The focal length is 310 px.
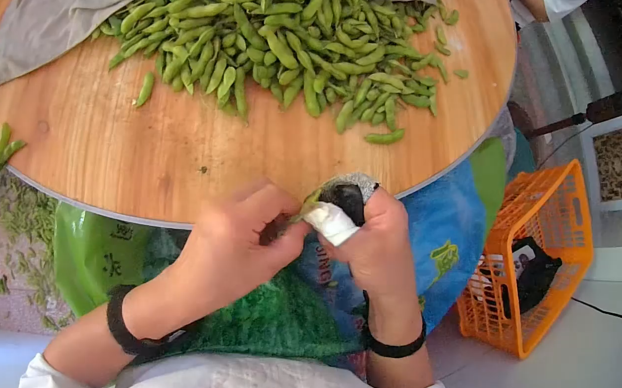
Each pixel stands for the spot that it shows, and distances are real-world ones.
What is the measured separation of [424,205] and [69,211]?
47.9 cm

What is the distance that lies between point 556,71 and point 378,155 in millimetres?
1712

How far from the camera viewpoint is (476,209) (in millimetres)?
430

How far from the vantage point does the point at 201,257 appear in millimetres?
194

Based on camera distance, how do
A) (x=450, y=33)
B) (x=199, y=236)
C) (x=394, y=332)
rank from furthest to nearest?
(x=450, y=33) > (x=394, y=332) > (x=199, y=236)

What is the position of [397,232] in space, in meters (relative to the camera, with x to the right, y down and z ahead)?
(0.068, 0.030, 0.230)

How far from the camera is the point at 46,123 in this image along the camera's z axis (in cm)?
22.2

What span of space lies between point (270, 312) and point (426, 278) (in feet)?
0.752

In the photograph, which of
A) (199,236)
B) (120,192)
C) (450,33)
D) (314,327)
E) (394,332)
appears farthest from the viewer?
(450,33)

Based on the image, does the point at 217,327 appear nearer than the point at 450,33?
Yes

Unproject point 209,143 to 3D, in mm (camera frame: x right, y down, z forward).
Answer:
(-96, -48, 275)

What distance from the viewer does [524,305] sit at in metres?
0.569

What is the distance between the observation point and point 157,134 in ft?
0.850

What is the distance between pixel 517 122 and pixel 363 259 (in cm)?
143.9

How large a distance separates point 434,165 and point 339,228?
0.609 ft

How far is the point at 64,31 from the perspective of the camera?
0.747 ft

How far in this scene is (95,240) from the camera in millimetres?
294

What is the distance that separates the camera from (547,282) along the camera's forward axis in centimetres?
57.8

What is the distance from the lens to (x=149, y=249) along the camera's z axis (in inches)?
14.32

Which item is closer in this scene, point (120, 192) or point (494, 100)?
point (120, 192)

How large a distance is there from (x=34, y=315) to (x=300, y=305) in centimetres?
115.3

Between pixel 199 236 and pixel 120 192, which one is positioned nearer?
pixel 199 236

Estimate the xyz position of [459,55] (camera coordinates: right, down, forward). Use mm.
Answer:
(226, -201, 379)
